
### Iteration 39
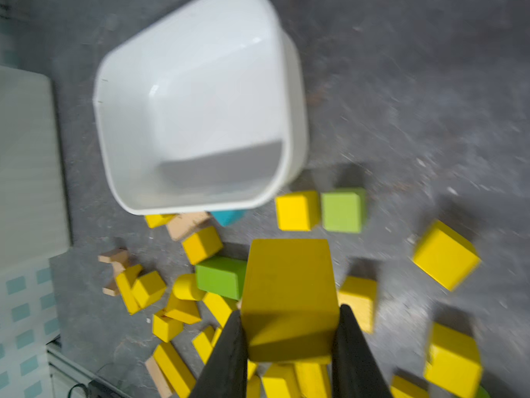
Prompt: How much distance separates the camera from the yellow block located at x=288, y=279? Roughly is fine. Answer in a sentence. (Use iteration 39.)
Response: The yellow block located at x=288, y=279 lies at roughly 4 inches from the camera.

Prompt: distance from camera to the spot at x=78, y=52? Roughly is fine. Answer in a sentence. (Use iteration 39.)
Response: Along the camera's viewing axis, the spot at x=78, y=52 is 17 inches out.


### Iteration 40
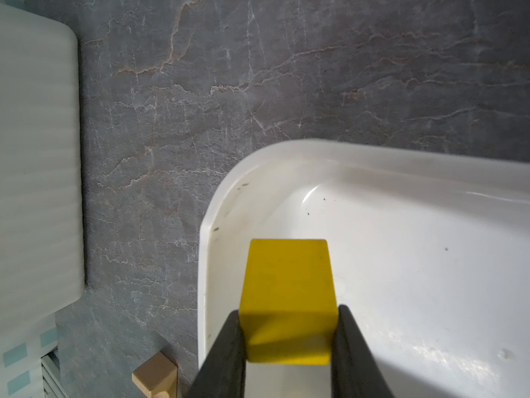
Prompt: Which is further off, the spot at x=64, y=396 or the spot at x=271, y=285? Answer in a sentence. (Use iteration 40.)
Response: When the spot at x=64, y=396 and the spot at x=271, y=285 are compared by camera distance, the farther is the spot at x=64, y=396.

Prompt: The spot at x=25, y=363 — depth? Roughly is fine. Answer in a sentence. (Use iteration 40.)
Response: The distance from the camera to the spot at x=25, y=363 is 21 inches.

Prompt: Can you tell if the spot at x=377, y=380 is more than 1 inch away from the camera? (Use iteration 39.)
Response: Yes.

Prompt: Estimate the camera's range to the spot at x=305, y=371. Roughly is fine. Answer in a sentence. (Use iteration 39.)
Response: Relative to the camera, the spot at x=305, y=371 sits at a depth of 11 inches.

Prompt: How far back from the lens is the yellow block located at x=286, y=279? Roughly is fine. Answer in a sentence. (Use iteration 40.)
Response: The yellow block located at x=286, y=279 lies at roughly 4 inches from the camera.

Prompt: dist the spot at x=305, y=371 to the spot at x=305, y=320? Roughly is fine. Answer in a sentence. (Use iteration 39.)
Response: Measured in 3D, the distance from the spot at x=305, y=371 to the spot at x=305, y=320 is 9 inches.

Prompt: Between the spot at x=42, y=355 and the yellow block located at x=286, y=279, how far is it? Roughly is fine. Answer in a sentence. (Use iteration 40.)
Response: The direct distance between the yellow block located at x=286, y=279 and the spot at x=42, y=355 works out to 27 inches.

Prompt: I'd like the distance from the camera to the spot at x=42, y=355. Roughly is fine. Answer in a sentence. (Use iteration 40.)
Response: From the look of it, the spot at x=42, y=355 is 22 inches from the camera.

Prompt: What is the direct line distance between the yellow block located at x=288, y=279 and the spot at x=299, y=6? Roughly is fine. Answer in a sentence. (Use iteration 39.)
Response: The Euclidean distance from the yellow block located at x=288, y=279 to the spot at x=299, y=6 measures 9 inches.

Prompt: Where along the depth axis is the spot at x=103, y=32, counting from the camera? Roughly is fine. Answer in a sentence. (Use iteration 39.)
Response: The distance from the camera to the spot at x=103, y=32 is 16 inches.

